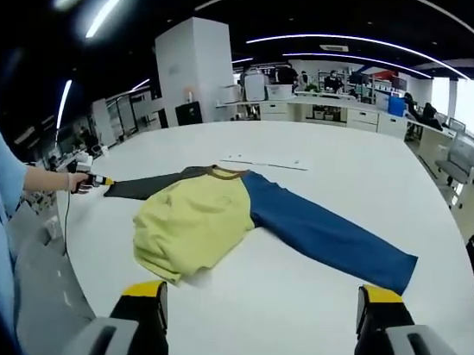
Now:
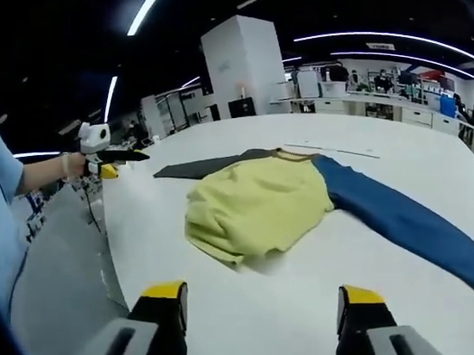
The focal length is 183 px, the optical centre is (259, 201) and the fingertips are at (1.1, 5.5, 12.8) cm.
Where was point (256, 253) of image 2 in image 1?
[188, 272]
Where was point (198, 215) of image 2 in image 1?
[141, 241]
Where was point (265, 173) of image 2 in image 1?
[198, 195]
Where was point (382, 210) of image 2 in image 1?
[300, 227]
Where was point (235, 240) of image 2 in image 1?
[172, 261]
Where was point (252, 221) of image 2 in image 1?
[185, 244]
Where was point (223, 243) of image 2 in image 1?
[164, 263]
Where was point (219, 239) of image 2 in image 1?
[160, 260]
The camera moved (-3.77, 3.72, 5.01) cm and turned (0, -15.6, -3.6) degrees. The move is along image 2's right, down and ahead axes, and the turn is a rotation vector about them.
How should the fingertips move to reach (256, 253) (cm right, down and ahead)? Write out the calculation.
Same point in image 1: (188, 272)
Lens distortion: too large to triangulate
Depth by eye ≈ 20.5 cm
Right of the camera ≈ -0.3 cm
Down from the camera ≈ 6.1 cm
Offset = (right, down, depth) - fingertips = (-0.3, 6.1, 20.5) - (1.1, 5.5, 12.8) = (-1.4, 0.6, 7.7) cm
Between the fingers? no
